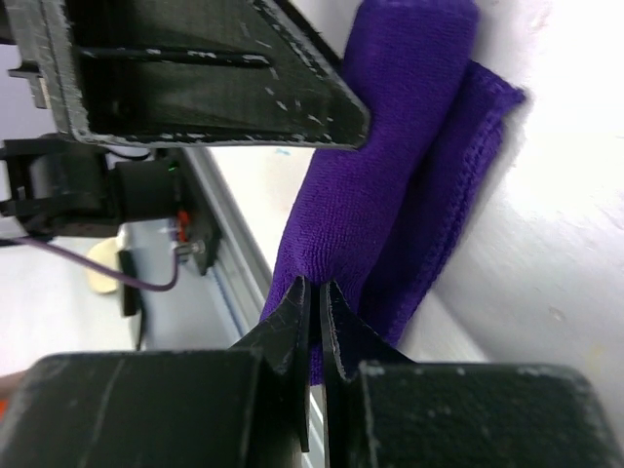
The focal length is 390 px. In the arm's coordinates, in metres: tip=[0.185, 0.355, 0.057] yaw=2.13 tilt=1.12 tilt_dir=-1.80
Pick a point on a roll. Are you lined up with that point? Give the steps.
Roll: at (380, 166)
Spot straight below the gripper: (368, 275)
Offset right in the image ≈ 0.023 m
Offset up in the image ≈ 0.046 m
Image right, in the arm's axes = (cos(yaw), sin(yaw)) = (cos(2.13), sin(2.13)) = (-0.531, 0.848)
Image up, in the arm's axes = (-sin(yaw), cos(yaw)) = (-0.848, -0.531)
Move = offset right × image right + offset up × image up = 0.023 × (-0.531, 0.848) + 0.046 × (-0.848, -0.531) = (-0.051, -0.005) m
Goal = tip + move = (0.185, 0.355) + (-0.051, -0.005) = (0.134, 0.350) m
Length of the move = √((-0.051)² + (-0.005)²) = 0.051 m
Lined up (within 0.02 m)? 0.051 ≥ 0.02, so no
